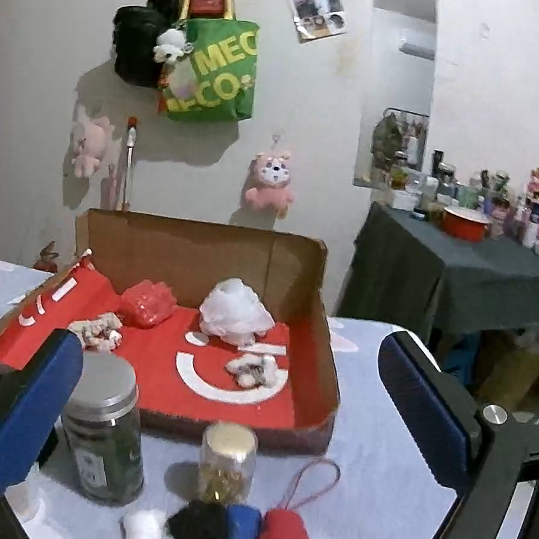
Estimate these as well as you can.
The grey-lidded jar near (105, 435), as compared with the white puff, is found further to the left in the image.
the depth move for the white puff to reach the grey-lidded jar near (105, 435), relative to the camera, is closer
Vertical direction of the grey-lidded jar near (105, 435) from the white puff in the frame: down
